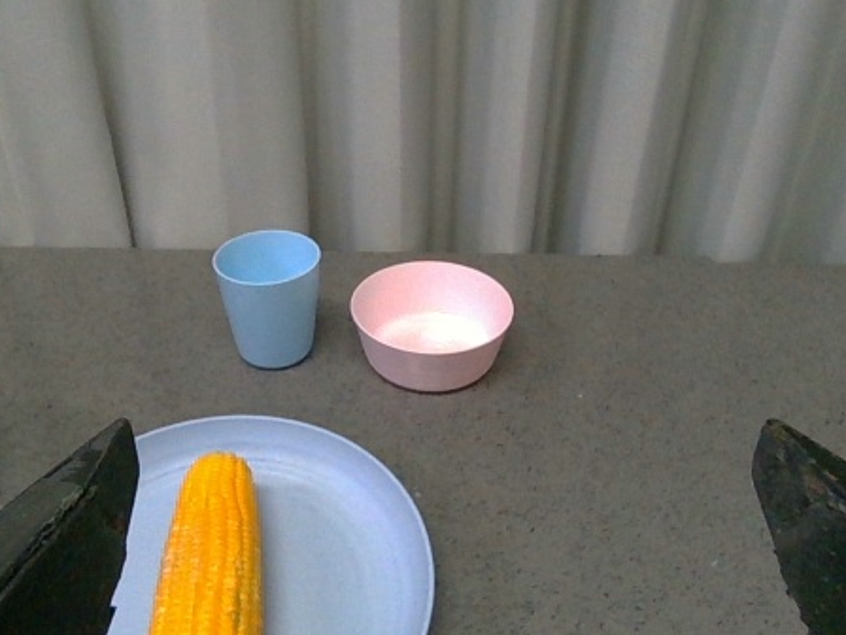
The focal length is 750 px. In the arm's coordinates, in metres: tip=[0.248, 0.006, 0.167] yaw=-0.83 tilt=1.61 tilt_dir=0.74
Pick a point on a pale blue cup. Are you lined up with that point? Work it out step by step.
Pale blue cup: at (269, 295)
Where the gripper would land if lowered straight down: below the image
Offset right in the image ≈ -0.085 m
Offset up in the image ≈ 0.372 m
Image right, in the arm's axes = (cos(yaw), sin(yaw)) = (cos(-0.83), sin(-0.83)) = (0.675, -0.738)
Image up, in the arm's axes = (-sin(yaw), cos(yaw)) = (0.738, 0.675)
Move = offset right × image right + offset up × image up = -0.085 × (0.675, -0.738) + 0.372 × (0.738, 0.675) = (0.217, 0.314) m
Goal = tip + move = (0.248, 0.006) + (0.217, 0.314) = (0.465, 0.320) m
Distance to move = √(0.217² + 0.314²) = 0.382 m
Lined up (within 0.02 m)? 0.382 ≥ 0.02, so no
